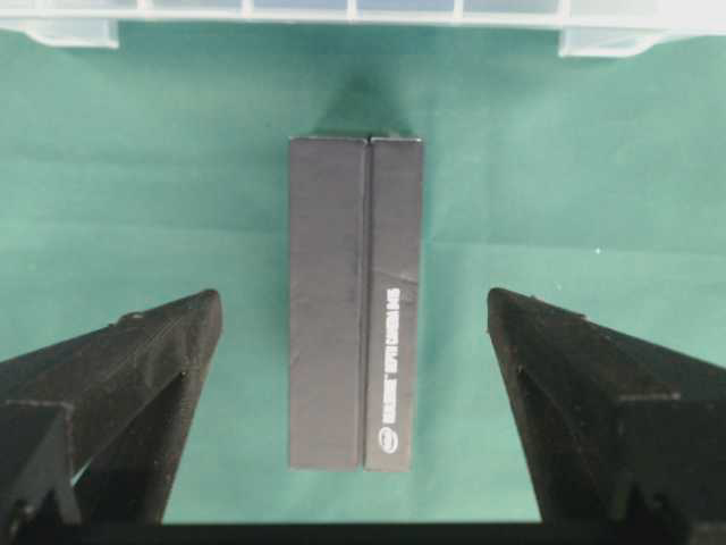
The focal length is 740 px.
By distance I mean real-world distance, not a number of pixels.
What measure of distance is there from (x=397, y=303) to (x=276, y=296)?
0.351 feet

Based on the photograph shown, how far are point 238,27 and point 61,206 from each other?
5.10 inches

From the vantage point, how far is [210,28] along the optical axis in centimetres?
36.3

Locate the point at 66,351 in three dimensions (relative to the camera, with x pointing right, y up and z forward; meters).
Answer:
(-0.044, -0.010, 0.112)

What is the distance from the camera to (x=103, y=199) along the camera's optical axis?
1.255 feet

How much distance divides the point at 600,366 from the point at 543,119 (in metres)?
0.289

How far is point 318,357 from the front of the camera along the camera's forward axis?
1.019 feet

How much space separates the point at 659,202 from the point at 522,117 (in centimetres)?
8.4

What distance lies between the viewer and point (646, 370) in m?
0.102

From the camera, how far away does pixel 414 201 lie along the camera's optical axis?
0.966 ft

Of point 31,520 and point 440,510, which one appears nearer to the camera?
point 31,520

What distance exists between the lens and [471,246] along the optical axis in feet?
1.271

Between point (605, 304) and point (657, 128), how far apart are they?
0.094 metres

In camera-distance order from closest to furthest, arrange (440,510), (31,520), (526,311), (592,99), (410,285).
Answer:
1. (31,520)
2. (526,311)
3. (410,285)
4. (592,99)
5. (440,510)

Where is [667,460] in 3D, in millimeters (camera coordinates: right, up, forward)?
(35, -20, 83)

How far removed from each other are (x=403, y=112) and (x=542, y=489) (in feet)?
0.898

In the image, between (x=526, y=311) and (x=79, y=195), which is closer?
(x=526, y=311)

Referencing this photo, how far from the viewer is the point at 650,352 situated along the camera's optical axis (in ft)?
0.361

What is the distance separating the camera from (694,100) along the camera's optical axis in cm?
36.8

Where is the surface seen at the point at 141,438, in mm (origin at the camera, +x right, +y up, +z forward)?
(-37, -27, 126)

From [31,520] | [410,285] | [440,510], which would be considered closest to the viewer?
[31,520]

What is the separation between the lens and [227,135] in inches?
14.75

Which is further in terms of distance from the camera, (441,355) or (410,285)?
(441,355)
